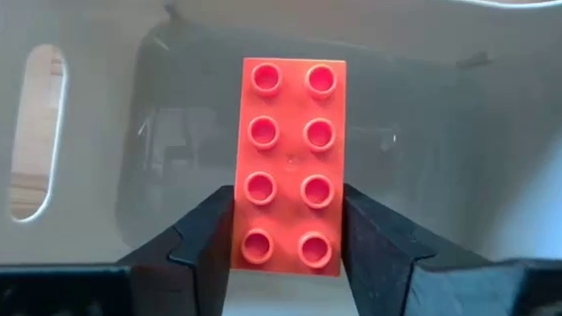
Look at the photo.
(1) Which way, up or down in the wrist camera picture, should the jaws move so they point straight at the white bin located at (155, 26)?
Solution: up
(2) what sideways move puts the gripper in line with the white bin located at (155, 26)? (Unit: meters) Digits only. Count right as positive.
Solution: -0.061
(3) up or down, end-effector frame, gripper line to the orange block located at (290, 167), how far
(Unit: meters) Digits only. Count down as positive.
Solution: -0.016
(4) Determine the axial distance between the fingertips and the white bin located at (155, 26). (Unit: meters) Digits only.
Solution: 0.075
